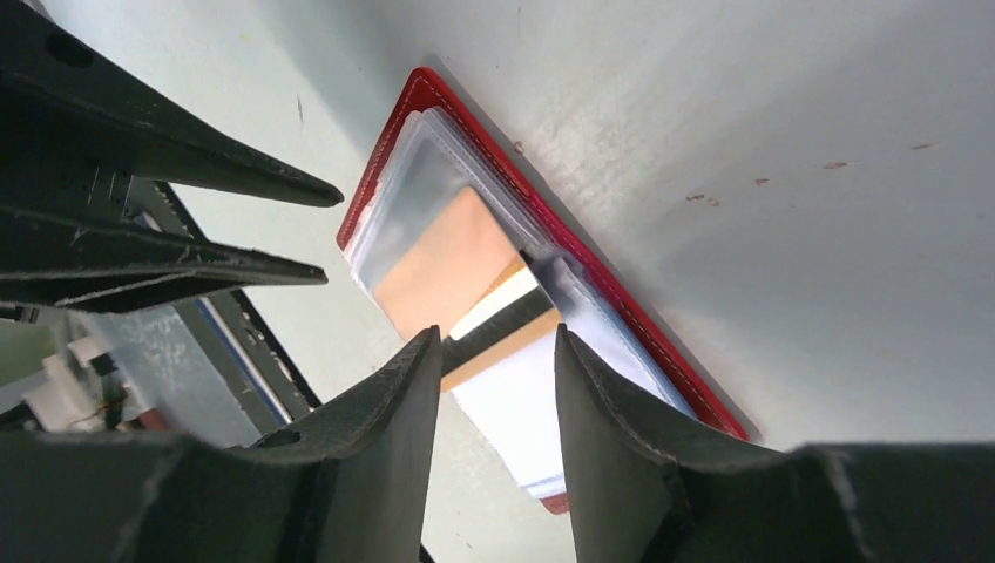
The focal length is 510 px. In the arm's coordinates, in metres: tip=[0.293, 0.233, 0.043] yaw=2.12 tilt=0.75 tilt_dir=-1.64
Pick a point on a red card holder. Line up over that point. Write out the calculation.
Red card holder: pixel (426, 94)
Spot straight below the gripper: (538, 307)
Offset right in the picture ≈ -0.053 m
Offset up in the picture ≈ 0.061 m
Picture right, in the arm's axes = (cos(yaw), sin(yaw)) = (cos(2.12), sin(2.12)) = (-0.522, 0.853)
Picture up, in the arm's axes = (-sin(yaw), cos(yaw)) = (-0.853, -0.522)
Move = offset right × picture right + offset up × picture up = -0.053 × (-0.522, 0.853) + 0.061 × (-0.853, -0.522) = (-0.024, -0.077) m
Goal = tip + move = (0.293, 0.233) + (-0.024, -0.077) = (0.269, 0.156) m
Length of the move = √((-0.024)² + (-0.077)²) = 0.081 m
Lined up before the move (within 0.02 m)? 0.081 ≥ 0.02, so no
